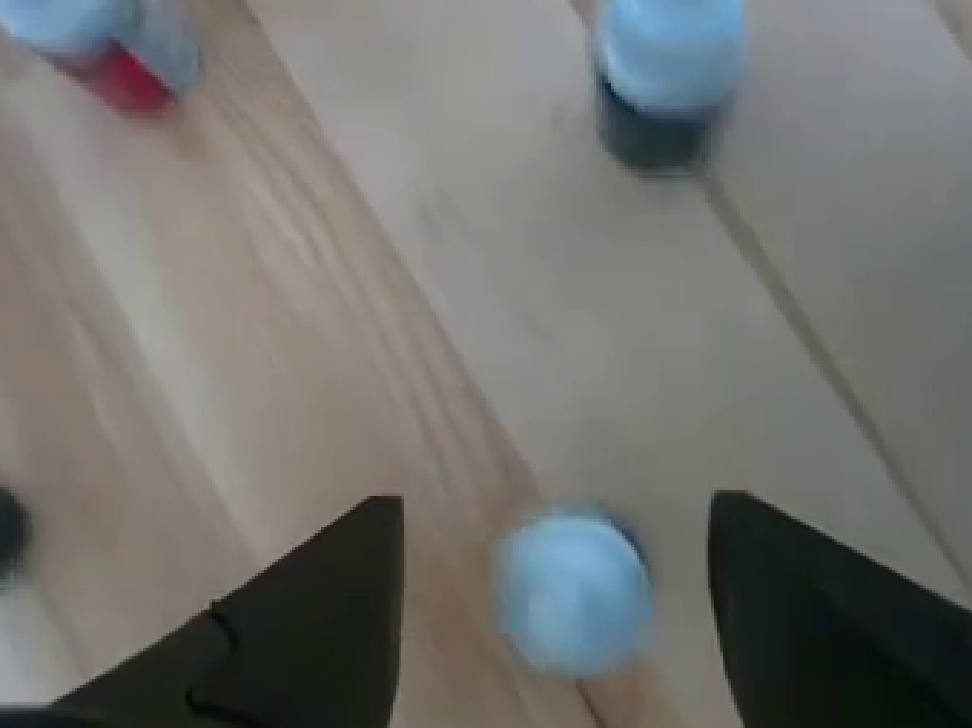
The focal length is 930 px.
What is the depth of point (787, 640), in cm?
8.4
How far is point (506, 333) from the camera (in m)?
0.143
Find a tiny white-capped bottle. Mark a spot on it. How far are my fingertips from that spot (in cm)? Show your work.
Where the fingertips would meet: pixel (567, 541), depth ≈ 11.0 cm
Tiny white-capped bottle: pixel (566, 588), depth ≈ 9.4 cm
Ahead = object depth - fingertip depth = 9.4 - 11.0 = -1.6 cm
Right of the fingertips ≈ -0.1 cm
Down from the fingertips ≈ 0.2 cm
Total distance = √(ahead² + right² + down²) = √((-1.6)² + (-0.1)² + 0.2²) = 1.6 cm
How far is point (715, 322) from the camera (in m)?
0.139
